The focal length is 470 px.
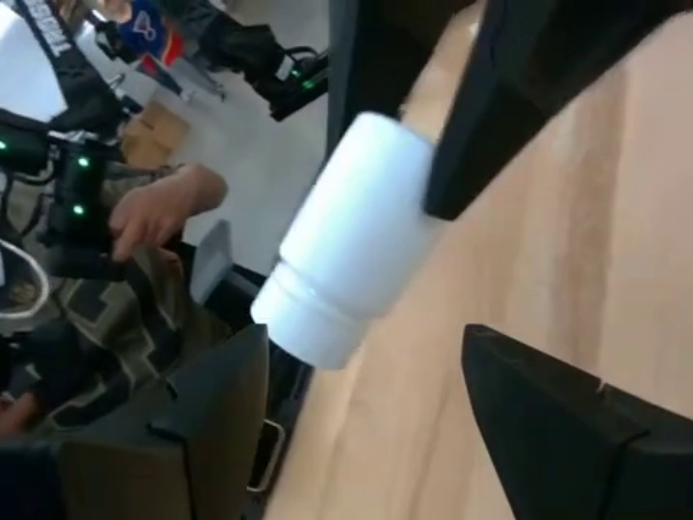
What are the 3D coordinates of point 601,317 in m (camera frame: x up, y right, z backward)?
(-0.025, 0.110, -0.209)

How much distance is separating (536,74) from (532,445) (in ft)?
0.257

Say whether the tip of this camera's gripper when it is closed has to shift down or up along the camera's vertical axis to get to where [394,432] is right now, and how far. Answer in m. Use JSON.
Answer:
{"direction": "down", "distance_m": 0.075}

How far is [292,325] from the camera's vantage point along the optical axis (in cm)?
13.4

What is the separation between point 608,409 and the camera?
6.7 centimetres

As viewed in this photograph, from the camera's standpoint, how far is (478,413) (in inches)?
3.86

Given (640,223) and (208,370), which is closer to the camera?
(208,370)

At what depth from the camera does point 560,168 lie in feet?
0.875

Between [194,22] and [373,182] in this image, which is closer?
[373,182]

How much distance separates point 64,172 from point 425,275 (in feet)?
1.649

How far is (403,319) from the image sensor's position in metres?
0.295

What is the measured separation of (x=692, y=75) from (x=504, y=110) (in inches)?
7.51

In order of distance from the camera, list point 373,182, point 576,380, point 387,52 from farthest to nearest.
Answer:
point 387,52, point 373,182, point 576,380

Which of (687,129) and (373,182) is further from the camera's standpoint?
(687,129)

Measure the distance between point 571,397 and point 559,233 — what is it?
195 millimetres

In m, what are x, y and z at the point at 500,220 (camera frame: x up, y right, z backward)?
(0.023, 0.090, -0.280)

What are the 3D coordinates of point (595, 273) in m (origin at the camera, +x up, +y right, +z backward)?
(-0.006, 0.114, -0.221)

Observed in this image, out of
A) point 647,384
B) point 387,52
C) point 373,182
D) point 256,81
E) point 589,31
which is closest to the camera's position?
point 589,31

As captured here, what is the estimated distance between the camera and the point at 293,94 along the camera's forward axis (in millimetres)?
626

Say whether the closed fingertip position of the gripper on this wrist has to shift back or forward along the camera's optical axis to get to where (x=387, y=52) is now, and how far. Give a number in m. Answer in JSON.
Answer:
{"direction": "forward", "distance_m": 0.043}

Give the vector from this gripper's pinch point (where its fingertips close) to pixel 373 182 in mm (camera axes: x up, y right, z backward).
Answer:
(40, 3, -16)

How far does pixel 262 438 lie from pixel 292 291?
0.202m

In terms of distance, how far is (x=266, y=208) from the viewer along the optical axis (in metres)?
2.544

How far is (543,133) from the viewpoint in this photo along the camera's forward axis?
0.289m

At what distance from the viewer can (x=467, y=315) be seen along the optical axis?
262mm

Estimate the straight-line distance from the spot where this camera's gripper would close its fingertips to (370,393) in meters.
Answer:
0.185

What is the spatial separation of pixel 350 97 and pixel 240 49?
49.2 cm
